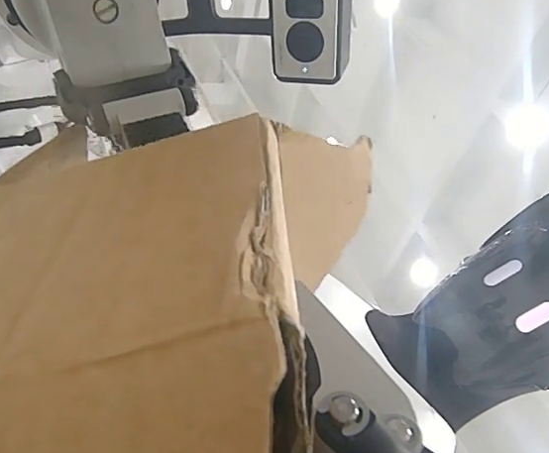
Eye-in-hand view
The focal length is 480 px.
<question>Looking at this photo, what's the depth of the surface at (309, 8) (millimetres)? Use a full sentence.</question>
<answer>Seen from the camera, the surface at (309, 8) lies at a depth of 223 mm.</answer>
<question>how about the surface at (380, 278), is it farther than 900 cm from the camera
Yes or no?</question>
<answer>No.</answer>
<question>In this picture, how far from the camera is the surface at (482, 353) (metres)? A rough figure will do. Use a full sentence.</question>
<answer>The surface at (482, 353) is at a depth of 0.43 m.</answer>
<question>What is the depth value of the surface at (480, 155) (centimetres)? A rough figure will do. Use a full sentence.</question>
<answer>The camera sees the surface at (480, 155) at a depth of 431 cm.</answer>
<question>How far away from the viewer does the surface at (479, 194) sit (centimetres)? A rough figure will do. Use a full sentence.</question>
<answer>Along the camera's viewing axis, the surface at (479, 194) is 428 cm out.</answer>
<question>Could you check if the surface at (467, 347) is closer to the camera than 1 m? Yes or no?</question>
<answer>Yes.</answer>
